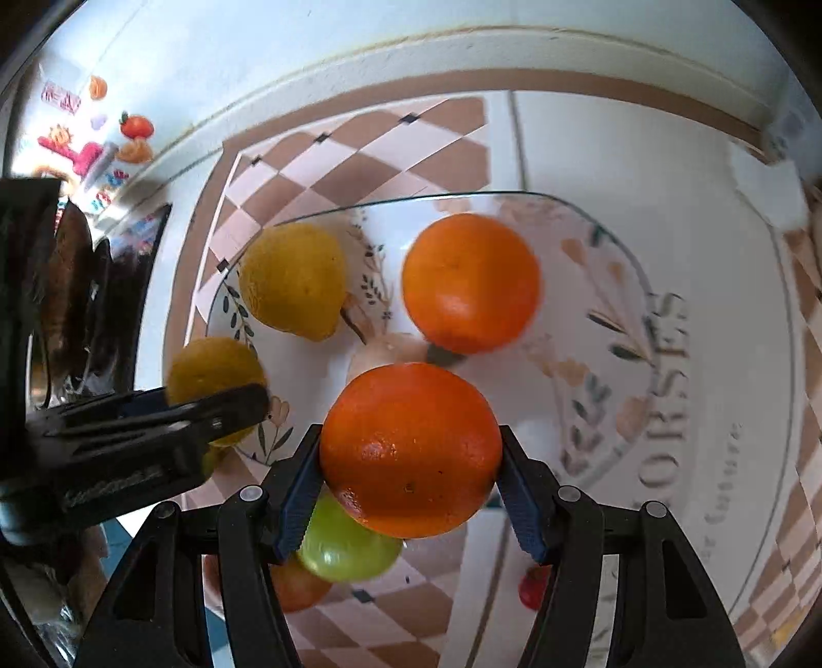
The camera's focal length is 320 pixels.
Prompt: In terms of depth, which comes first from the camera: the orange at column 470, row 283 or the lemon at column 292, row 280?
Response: The orange is nearer.

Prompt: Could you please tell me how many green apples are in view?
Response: There is one green apple in view.

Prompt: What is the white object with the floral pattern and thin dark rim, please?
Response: It is a plate decorated with flowers and leaves.

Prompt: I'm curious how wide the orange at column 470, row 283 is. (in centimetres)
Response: My estimate is 6.2 cm.

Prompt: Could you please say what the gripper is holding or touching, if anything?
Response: An orange round fruit.

